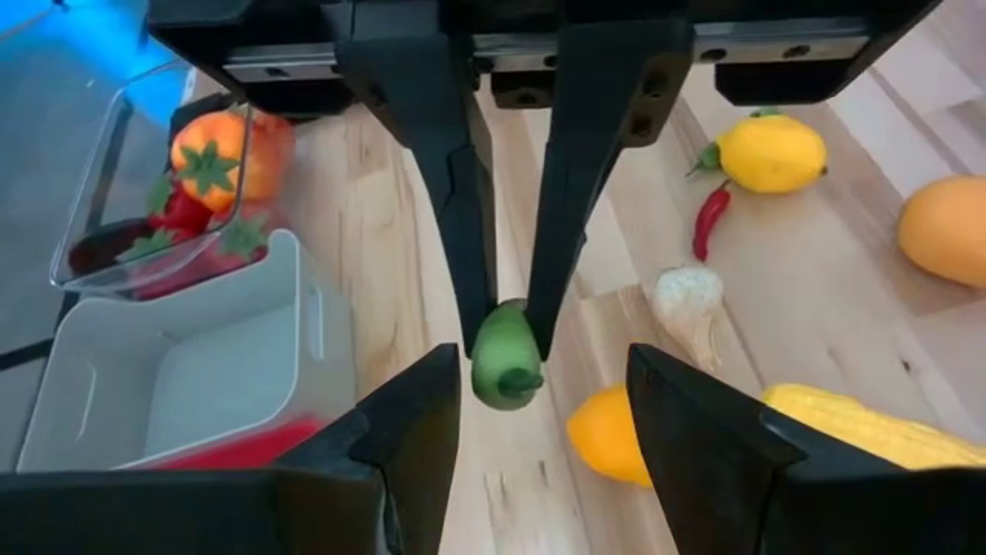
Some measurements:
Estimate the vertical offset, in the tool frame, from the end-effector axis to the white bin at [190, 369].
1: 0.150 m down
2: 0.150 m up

1

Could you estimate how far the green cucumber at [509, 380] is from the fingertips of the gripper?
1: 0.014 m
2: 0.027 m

1

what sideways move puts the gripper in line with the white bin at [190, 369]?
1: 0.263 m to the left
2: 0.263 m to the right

1

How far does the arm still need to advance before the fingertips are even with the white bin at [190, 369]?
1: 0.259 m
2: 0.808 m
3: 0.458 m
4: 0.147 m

1

